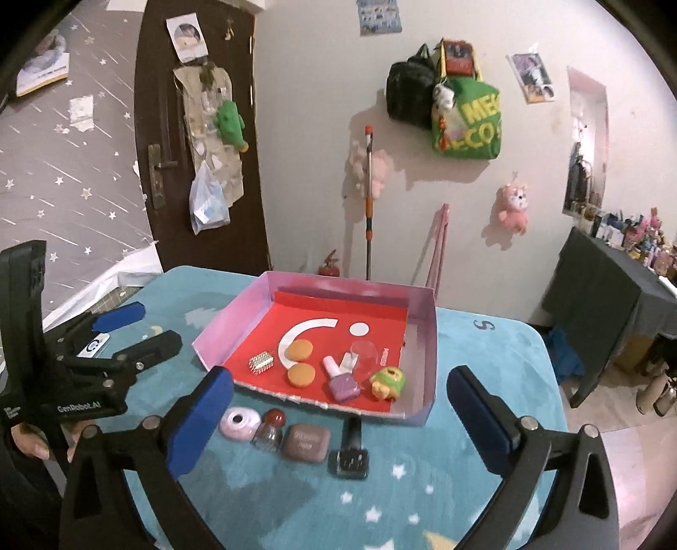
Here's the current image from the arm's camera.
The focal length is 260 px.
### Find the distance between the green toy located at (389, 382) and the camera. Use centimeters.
29.7 cm

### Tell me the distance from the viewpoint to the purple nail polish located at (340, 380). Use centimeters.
32.1 cm

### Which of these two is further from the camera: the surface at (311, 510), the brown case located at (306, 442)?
the brown case located at (306, 442)

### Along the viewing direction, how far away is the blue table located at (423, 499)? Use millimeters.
196 mm

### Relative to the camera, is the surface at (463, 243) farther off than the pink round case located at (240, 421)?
yes

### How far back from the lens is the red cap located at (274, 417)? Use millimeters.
273 mm

